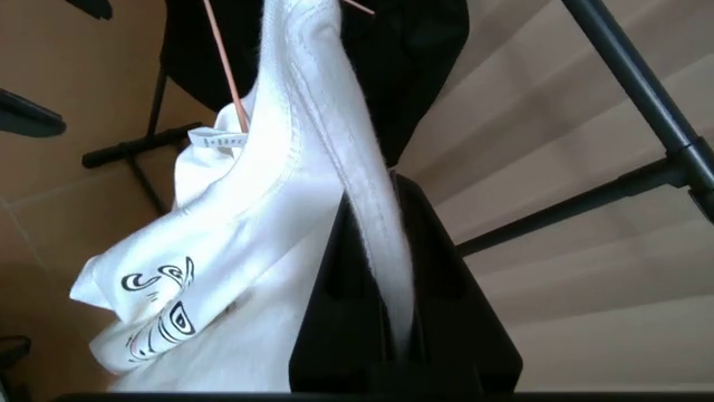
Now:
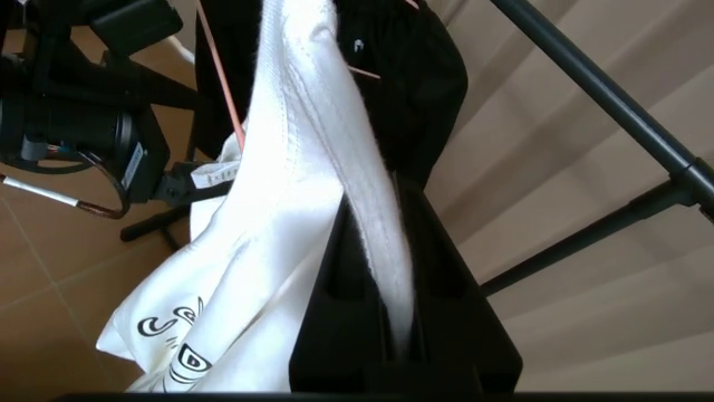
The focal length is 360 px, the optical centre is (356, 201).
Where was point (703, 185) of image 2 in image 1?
[699, 167]
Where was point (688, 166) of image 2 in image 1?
[688, 145]
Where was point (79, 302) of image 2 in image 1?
[35, 226]
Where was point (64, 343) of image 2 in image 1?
[17, 267]
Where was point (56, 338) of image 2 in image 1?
[8, 261]
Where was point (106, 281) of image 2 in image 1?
[65, 208]
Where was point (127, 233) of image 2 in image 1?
[90, 160]
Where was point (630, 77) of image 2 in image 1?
[639, 47]
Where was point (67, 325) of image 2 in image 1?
[21, 249]
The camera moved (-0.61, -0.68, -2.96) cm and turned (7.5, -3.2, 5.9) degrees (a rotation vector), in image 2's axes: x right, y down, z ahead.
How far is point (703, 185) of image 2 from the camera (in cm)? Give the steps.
In image 1: (699, 167)
Lens distortion: small
Without the rotation = (699, 167) rotated by (-7.5, 3.2, -5.9) degrees = (732, 176)
Shift in x = 732 - 703 = 29 px
Pixels from centre = 732 - 356 = 376 px
Depth = (focal length * move right - pixels from centre * move ahead) / shift = (360 * (-0.61) - 376 * (-2.96)) / 29 = (-219.6 - (-1112.96)) / 29 = 893.36 / 29 = 30.8 cm
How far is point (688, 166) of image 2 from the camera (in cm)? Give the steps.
In image 1: (688, 145)
Lens distortion: small
Without the rotation = (688, 145) rotated by (-7.5, 3.2, -5.9) degrees = (715, 155)
Shift in x = 715 - 688 = 27 px
Pixels from centre = 715 - 356 = 359 px
Depth = (focal length * move right - pixels from centre * move ahead) / shift = (360 * (-0.61) - 359 * (-2.96)) / 27 = (-219.6 - (-1062.64)) / 27 = 843.04 / 27 = 31.2 cm
